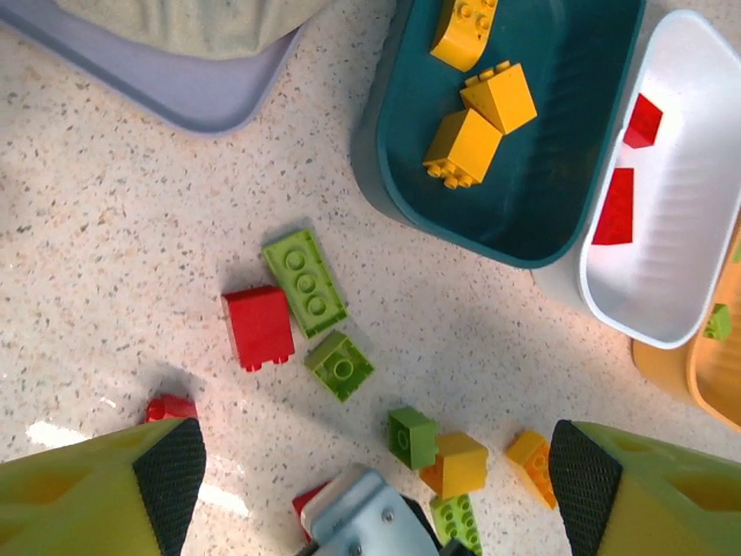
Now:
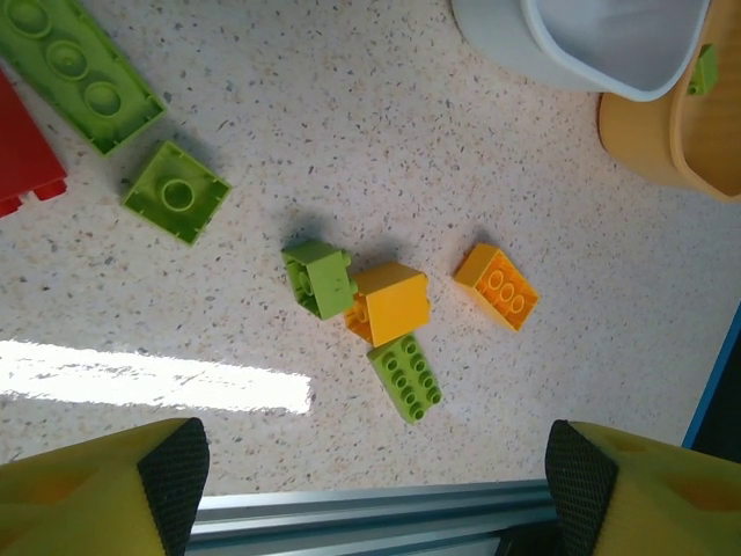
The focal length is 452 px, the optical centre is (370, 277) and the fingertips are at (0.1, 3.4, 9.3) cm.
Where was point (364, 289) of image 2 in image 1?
[443, 451]
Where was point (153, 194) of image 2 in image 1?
[330, 367]
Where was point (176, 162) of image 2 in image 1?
[348, 349]
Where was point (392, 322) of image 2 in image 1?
[458, 482]
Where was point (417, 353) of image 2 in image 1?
[469, 511]
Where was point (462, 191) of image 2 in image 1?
[520, 387]
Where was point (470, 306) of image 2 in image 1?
[515, 479]
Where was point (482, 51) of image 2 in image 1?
[546, 292]
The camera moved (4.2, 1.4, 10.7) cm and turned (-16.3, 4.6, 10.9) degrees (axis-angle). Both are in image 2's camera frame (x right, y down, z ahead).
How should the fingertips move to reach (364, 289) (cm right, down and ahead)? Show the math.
Match in image 1: (443, 451)
Lens distortion: small
Corrected for the turn = (443, 451) rotated by (16.3, -4.6, -10.9) degrees = (420, 302)
Disparity in x = 420 - 364 = 56 px
Pixels from centre = 420 - 370 = 50 px
Depth = (focal length * move right - pixels from centre * move ahead) / disparity = (452 * 4.2 - 50 * 10.7) / 56 = (1898.4 - 535) / 56 = 1363.4 / 56 = 24.3 cm
Right of the camera = (x - centre x) * depth / focal length = (364 - 370) * 24.3 / 452 = -0.3 cm
Down from the camera = (y - centre y) * depth / focal length = (289 - 277) * 24.3 / 452 = 0.6 cm
From the fingertips = (right, down, depth) - fingertips = (-0.3, 0.6, 24.3) - (0.1, 3.4, 9.3) = (-0.4, -2.8, 15.0) cm
If I closed now, would that point be between the fingertips? no
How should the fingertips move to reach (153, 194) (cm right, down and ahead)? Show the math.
Match in image 1: (330, 367)
Lens distortion: small
Corrected for the turn = (330, 367) rotated by (16.3, -4.6, -10.9) degrees = (300, 247)
Disparity in x = 300 - 153 = 147 px
Pixels from centre = 300 - 370 = -70 px
Depth = (focal length * move right - pixels from centre * move ahead) / disparity = (452 * 4.2 - (-70) * 10.7) / 147 = (1898.4 - (-749)) / 147 = 2647.4 / 147 = 18.0 cm
Right of the camera = (x - centre x) * depth / focal length = (153 - 370) * 18.0 / 452 = -8.6 cm
Down from the camera = (y - centre y) * depth / focal length = (194 - 277) * 18.0 / 452 = -3.3 cm
From the fingertips = (right, down, depth) - fingertips = (-8.6, -3.3, 18.0) - (0.1, 3.4, 9.3) = (-8.7, -6.7, 8.7) cm
If I closed now, would that point be between the fingertips? no
